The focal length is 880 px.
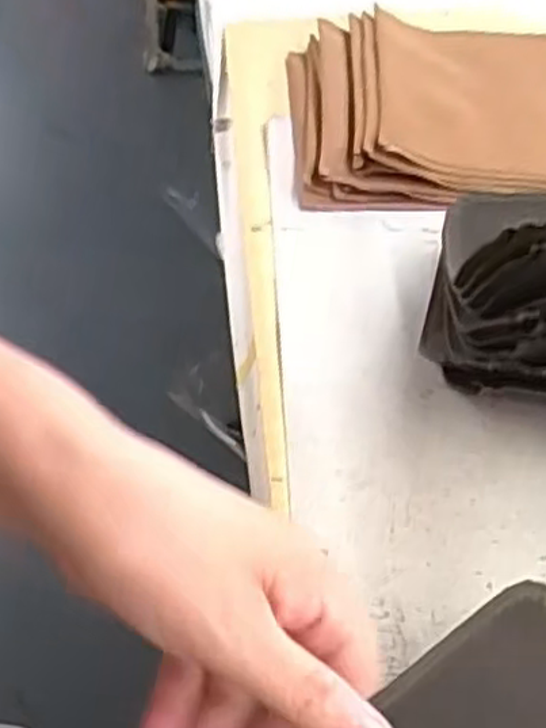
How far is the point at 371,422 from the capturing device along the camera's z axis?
1.374 ft

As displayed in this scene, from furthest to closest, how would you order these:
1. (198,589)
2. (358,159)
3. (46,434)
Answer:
(358,159)
(46,434)
(198,589)

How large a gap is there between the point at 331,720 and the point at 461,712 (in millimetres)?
63

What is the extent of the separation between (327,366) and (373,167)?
159mm

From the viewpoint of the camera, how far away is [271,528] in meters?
0.27

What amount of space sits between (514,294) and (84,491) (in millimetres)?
218

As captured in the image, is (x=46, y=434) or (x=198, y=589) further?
(x=46, y=434)

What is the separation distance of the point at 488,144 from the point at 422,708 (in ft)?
1.31

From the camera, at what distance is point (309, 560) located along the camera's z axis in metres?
0.26

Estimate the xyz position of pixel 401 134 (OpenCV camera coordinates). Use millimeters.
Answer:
(76, -130, 560)

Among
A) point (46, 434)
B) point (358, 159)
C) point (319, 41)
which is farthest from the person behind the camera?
point (319, 41)

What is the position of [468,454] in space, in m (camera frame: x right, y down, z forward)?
(0.090, 0.043, 0.406)

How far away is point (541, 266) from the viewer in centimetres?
37.7

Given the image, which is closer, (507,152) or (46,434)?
(46,434)

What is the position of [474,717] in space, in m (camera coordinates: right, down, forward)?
(0.068, 0.118, 0.280)

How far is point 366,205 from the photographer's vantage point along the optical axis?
0.56m

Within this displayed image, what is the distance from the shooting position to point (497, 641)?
0.971 ft

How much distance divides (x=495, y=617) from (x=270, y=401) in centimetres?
16.3

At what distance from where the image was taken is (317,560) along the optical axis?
0.26 m

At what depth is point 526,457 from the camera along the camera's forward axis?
40.9cm

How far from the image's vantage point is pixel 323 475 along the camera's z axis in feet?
1.29

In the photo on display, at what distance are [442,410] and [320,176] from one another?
19.0cm
